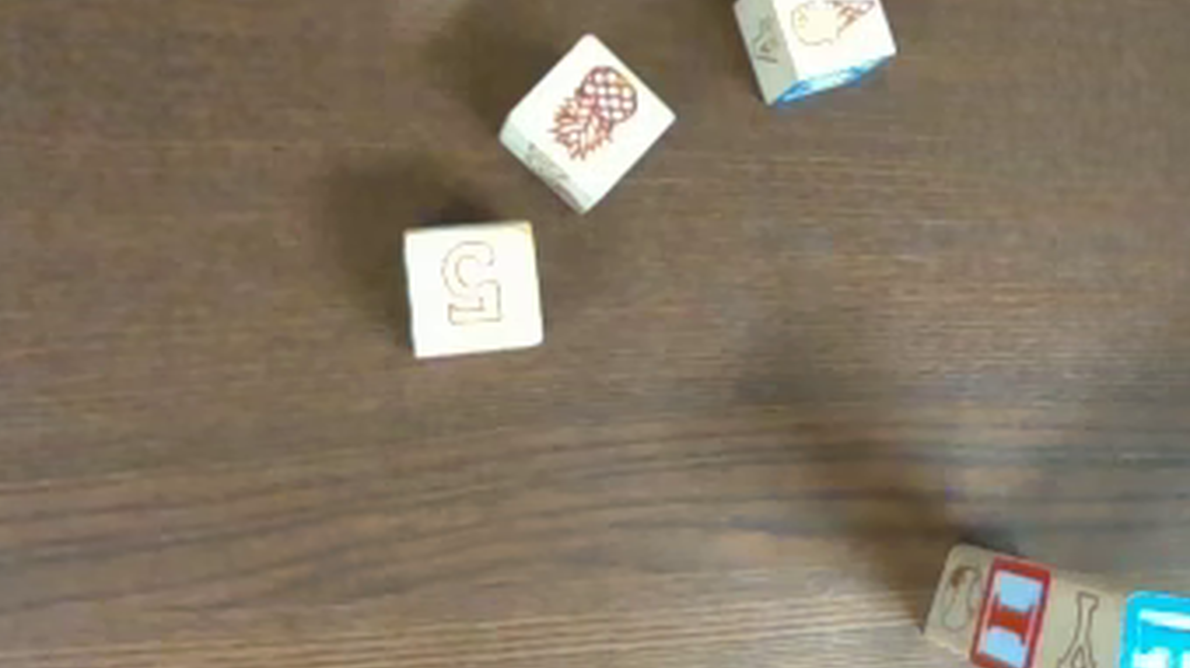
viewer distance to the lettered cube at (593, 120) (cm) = 28.5
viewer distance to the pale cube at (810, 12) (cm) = 30.4
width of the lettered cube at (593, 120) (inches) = 1.4
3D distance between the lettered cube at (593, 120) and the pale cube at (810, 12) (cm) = 6.7
